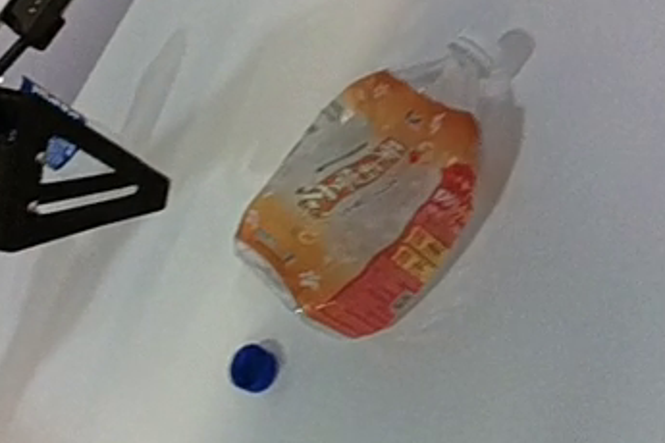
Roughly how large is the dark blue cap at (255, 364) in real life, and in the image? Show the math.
Physical span ≈ 3.2 cm
Opposite edges: (243, 390), (265, 346)
Span in pixels = √((265 - 243)² + (390 - 346)²) = 49 px
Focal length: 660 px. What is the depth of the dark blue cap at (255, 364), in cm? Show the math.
Depth = focal length × physical span / span in pixels = 660 × 3.2 / 49 = 43.1 cm
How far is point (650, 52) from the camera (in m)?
0.355
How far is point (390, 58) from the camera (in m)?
0.482
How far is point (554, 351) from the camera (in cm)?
31.1
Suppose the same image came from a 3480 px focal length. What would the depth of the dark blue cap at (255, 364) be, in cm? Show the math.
Depth = focal length × physical span / span in pixels = 3480 × 3.2 / 49 = 227.3 cm
